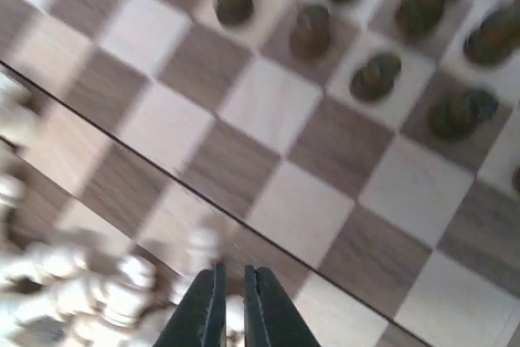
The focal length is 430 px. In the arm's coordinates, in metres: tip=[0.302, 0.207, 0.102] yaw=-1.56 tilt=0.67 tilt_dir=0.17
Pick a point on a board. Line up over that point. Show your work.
Board: at (396, 233)
Where the gripper would land: (234, 292)
Gap right in the picture ≈ 0.050 m
Gap up in the picture ≈ 0.012 m
Picture right, in the arm's axes = (cos(yaw), sin(yaw)) = (cos(-1.56), sin(-1.56)) = (0.011, -1.000)
Picture up, in the arm's axes = (-sin(yaw), cos(yaw)) = (1.000, 0.011)
Move = gap right * picture right + gap up * picture up = 0.050 * (0.011, -1.000) + 0.012 * (1.000, 0.011) = (0.013, -0.050) m
Goal = tip + move = (0.302, 0.207) + (0.013, -0.050) = (0.315, 0.157) m
Distance to move = sqrt(0.013^2 + (-0.050)^2) = 0.052 m
Lined up before moving (within 0.02 m)? 0.052 >= 0.02, so no
